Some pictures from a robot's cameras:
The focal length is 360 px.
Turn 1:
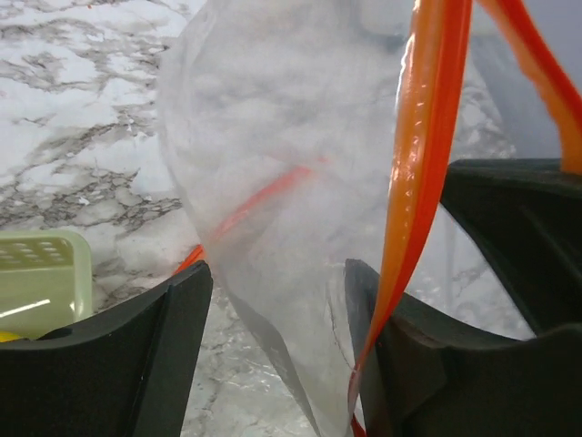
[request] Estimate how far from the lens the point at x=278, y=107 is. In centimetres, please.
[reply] 43.4 cm
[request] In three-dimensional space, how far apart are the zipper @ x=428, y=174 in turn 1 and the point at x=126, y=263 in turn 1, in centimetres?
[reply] 30.3 cm
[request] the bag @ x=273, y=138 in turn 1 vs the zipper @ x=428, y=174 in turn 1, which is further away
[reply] The bag
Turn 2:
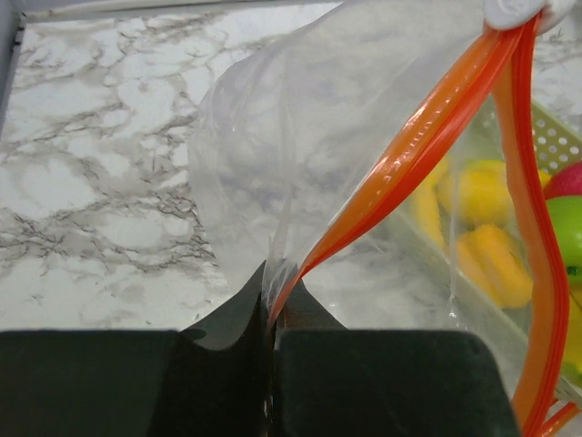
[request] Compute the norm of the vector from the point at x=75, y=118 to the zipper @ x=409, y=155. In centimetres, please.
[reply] 53.6 cm
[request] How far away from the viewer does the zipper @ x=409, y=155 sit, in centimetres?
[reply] 8.2 cm
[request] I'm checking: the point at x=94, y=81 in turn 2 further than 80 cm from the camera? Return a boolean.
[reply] False
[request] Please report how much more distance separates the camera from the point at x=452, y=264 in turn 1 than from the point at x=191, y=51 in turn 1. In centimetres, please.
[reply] 6.6 cm
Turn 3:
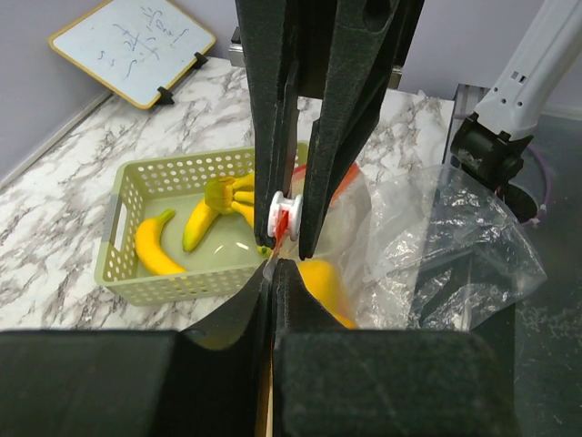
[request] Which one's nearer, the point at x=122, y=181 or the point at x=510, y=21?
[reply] The point at x=122, y=181
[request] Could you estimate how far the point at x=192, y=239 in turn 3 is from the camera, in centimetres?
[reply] 51.2 cm
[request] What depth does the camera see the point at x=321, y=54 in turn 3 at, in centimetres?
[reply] 14.5 cm
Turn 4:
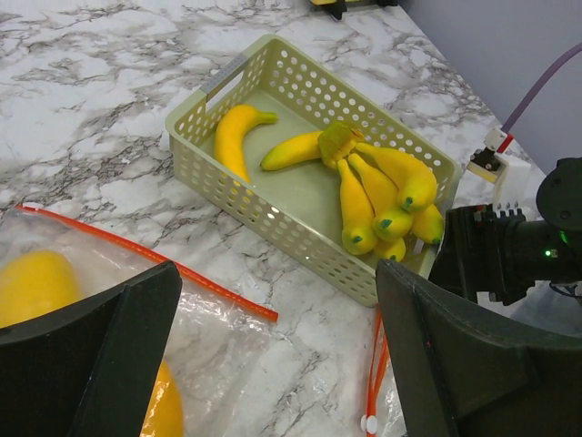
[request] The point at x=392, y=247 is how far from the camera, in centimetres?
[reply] 35.3 cm
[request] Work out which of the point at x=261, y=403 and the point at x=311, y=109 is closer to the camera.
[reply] The point at x=261, y=403
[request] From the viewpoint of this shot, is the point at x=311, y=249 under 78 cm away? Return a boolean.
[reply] True
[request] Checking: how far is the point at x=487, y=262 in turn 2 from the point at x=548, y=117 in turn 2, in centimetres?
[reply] 17.8 cm
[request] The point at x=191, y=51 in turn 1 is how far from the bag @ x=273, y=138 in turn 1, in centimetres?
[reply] 13.6 cm
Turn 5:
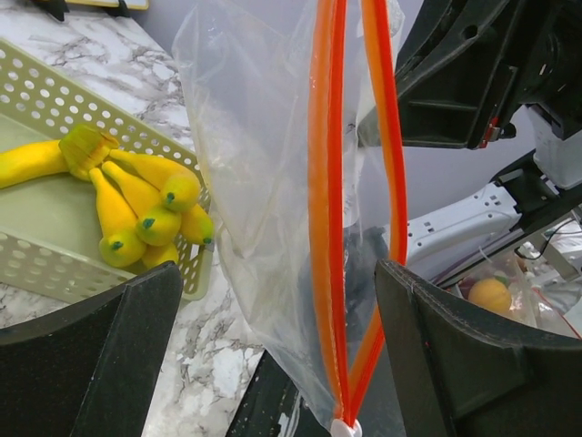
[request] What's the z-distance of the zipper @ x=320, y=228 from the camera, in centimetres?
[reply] 13.6 cm
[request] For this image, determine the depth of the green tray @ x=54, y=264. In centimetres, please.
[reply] 27.4 cm
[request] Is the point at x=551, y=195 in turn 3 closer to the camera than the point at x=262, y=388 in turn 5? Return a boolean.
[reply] False
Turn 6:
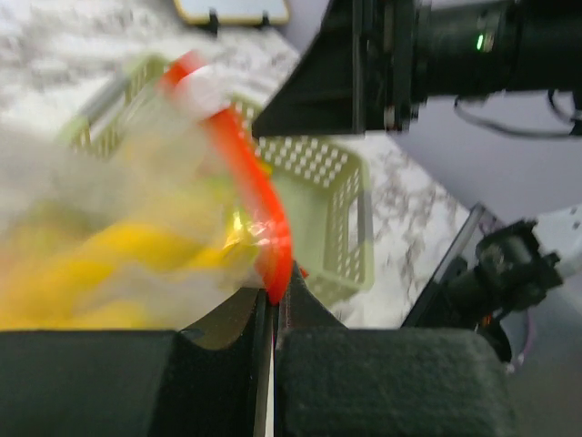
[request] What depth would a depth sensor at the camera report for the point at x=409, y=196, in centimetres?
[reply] 62.3 cm
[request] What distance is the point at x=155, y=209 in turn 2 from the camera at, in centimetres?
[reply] 44.0 cm
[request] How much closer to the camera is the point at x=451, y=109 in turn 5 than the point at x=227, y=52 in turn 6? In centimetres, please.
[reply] 42.2 cm
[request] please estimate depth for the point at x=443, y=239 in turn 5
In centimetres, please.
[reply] 49.5 cm
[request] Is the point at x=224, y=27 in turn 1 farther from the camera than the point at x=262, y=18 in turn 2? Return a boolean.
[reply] False
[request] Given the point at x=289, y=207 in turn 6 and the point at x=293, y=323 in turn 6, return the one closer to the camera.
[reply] The point at x=293, y=323 in turn 6
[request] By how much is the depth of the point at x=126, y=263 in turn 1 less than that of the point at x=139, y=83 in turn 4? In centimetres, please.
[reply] 11.4 cm
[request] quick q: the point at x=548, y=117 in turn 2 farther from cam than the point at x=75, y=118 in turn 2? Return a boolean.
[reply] False
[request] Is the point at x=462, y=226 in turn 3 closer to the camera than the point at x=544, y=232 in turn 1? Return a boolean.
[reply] False
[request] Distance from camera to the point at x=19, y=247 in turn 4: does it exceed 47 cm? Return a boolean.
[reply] False
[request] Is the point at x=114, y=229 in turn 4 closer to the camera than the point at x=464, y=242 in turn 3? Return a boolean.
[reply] True
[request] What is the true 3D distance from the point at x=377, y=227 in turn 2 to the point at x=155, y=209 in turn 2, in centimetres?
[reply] 27.4 cm
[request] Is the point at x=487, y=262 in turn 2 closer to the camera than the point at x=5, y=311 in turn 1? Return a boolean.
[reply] False
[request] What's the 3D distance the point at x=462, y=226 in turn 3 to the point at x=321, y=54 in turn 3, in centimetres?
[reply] 43.6 cm
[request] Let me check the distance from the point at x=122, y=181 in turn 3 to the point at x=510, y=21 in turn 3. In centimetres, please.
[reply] 70.2 cm
